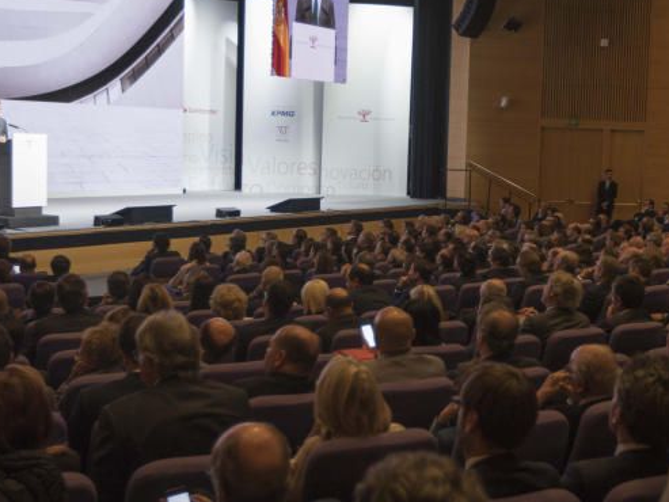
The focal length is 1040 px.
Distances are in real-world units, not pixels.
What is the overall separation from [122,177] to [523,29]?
26.4 ft

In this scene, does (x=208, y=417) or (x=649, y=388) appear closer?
(x=649, y=388)

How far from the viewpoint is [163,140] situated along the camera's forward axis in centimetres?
1803

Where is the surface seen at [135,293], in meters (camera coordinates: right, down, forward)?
(-1.40, 0.30, 7.58)

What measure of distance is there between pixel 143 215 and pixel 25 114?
318 cm

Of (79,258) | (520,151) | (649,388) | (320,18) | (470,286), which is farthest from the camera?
(520,151)

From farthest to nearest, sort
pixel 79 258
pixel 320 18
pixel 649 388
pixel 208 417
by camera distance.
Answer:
pixel 320 18 > pixel 79 258 > pixel 208 417 > pixel 649 388

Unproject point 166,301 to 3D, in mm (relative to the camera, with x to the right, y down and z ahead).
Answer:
(-870, 266, 5584)

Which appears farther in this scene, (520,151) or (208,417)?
(520,151)

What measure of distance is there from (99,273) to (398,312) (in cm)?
908

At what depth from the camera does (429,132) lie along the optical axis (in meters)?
20.2

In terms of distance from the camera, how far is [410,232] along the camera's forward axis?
36.1 feet

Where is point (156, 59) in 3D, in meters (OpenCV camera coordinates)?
(-2.84, -3.10, 17.33)

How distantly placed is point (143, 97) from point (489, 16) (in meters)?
6.86

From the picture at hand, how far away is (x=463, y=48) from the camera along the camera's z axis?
67.4 feet

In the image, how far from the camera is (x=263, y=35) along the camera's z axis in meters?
19.8

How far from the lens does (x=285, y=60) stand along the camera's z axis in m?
15.8

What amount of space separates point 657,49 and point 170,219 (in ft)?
33.5

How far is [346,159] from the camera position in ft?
68.4

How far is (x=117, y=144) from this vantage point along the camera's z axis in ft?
56.4

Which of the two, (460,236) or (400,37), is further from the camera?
(400,37)

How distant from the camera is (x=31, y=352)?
19.5 feet

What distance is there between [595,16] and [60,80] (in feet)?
32.2
